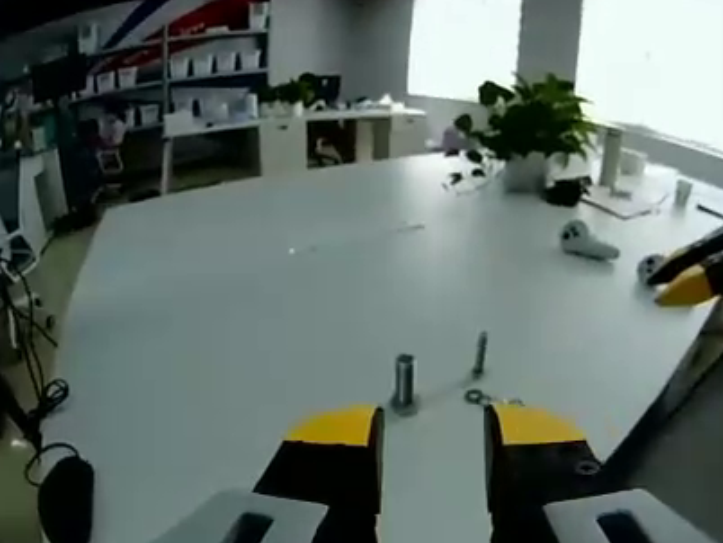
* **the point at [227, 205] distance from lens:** 97 cm.
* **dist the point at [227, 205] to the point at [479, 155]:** 71 cm.
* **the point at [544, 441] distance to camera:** 8 cm.
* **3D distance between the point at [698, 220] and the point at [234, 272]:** 131 cm.
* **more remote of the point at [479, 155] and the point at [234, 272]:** The point at [479, 155].
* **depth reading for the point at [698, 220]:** 85 cm.
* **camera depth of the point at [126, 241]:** 78 cm.
